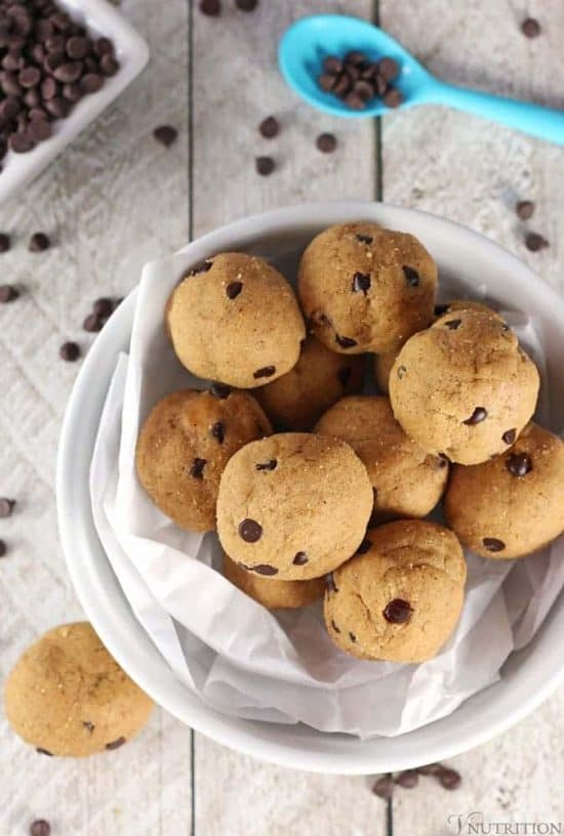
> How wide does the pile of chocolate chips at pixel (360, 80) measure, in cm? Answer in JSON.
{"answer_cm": 2.4}
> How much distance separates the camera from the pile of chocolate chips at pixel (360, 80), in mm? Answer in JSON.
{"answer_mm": 479}
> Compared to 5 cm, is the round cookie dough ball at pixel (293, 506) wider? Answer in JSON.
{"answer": false}
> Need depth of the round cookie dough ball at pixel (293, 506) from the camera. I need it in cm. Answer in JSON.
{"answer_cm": 35.6}
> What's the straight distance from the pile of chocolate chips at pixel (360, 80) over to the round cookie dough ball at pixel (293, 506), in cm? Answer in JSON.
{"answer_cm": 17.5}
